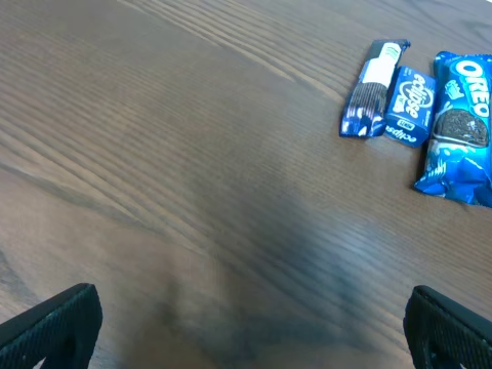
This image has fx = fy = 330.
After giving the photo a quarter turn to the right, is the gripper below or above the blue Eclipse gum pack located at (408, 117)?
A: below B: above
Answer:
B: above
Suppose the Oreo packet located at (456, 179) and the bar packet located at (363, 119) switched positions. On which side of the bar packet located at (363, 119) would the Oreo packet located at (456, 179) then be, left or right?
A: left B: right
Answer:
A: left
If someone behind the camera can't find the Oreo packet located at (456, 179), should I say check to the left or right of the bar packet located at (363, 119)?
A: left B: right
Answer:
B: right
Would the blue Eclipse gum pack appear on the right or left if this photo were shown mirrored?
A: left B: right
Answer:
A: left
